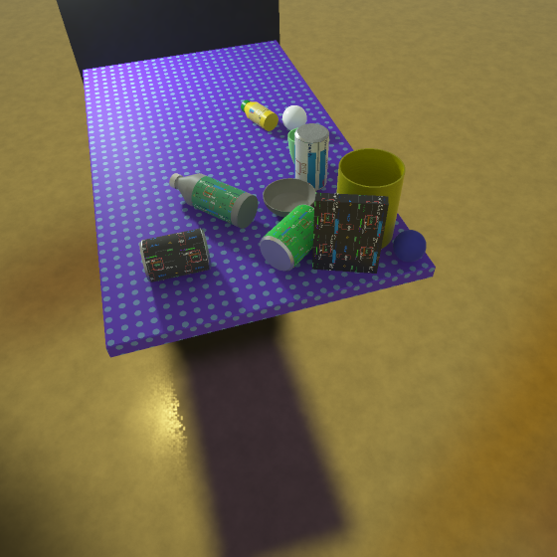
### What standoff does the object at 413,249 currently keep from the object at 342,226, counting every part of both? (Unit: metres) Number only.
0.031

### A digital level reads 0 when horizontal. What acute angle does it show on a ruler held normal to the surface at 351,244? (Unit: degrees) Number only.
0

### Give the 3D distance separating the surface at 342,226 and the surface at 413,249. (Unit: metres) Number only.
0.139

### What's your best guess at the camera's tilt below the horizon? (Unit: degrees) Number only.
48

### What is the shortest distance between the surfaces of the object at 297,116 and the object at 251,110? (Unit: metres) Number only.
0.011

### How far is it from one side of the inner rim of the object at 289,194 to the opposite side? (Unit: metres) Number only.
0.101

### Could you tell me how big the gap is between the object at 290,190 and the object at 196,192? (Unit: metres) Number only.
0.013

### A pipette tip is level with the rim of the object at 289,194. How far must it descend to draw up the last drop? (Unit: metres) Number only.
0.025

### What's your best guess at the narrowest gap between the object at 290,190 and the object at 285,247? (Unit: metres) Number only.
0.012

